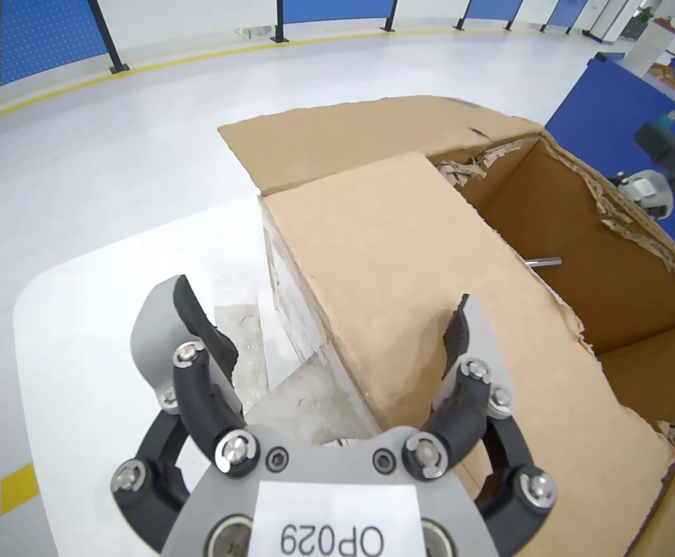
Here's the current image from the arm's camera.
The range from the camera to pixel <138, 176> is 4.0 feet.
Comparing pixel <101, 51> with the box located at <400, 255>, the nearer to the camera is the box located at <400, 255>.
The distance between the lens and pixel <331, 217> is 0.4 feet.
